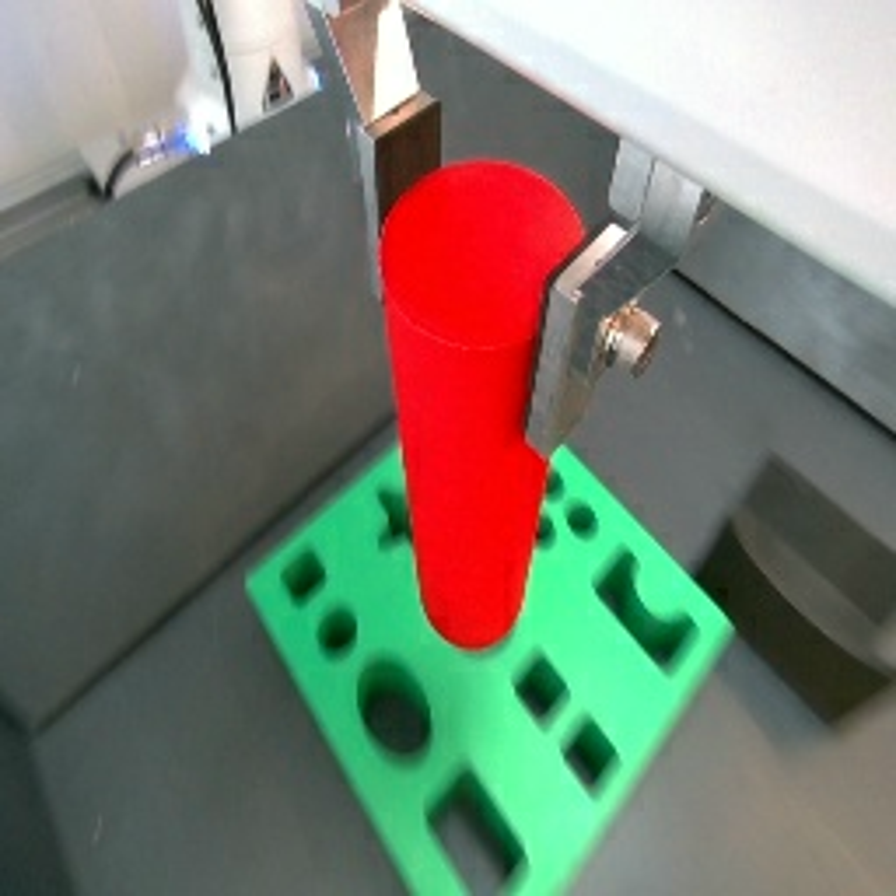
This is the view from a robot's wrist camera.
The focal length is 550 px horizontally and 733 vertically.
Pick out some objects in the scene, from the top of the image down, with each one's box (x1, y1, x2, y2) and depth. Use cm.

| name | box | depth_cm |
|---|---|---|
| green board with holes | [248, 448, 732, 896] | 31.4 |
| dark gray block | [700, 458, 896, 721] | 42.1 |

